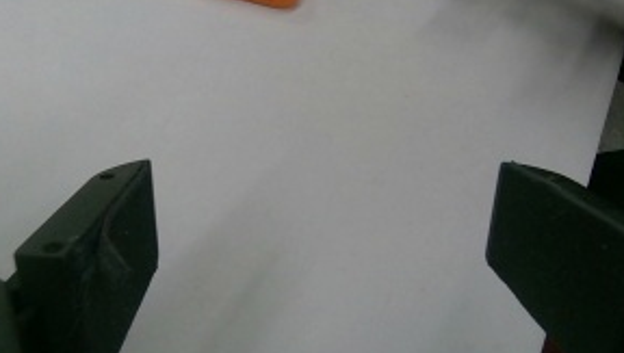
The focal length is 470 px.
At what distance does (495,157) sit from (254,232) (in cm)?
13.7

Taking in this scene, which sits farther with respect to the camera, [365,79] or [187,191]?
[365,79]

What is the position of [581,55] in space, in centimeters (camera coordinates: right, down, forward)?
(18.0, -8.1, 33.1)

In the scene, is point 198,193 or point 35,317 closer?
point 35,317

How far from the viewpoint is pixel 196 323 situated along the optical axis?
0.16 metres

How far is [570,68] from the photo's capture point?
31.8cm

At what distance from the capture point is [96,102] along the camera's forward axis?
0.20 metres

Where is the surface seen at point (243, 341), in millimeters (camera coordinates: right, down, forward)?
(-24, 57, 161)

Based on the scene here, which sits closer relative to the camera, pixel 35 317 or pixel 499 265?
pixel 35 317

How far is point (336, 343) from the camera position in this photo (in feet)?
0.56

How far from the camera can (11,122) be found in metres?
0.18

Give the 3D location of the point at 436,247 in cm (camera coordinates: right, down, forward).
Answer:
(5.3, 3.1, 20.7)

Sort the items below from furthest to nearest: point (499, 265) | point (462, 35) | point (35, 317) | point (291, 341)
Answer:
point (462, 35) > point (291, 341) > point (499, 265) > point (35, 317)

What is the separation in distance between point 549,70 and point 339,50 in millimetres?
143

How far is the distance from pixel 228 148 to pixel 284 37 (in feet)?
0.28

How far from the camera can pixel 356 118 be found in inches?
9.36

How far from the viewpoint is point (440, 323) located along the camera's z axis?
0.614 feet

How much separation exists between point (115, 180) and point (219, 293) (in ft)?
0.29

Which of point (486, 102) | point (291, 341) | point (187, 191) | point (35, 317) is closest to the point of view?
point (35, 317)

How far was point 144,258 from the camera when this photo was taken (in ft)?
0.31

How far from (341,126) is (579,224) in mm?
157

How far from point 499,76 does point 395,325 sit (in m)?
0.18

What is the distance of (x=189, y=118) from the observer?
20.7 centimetres
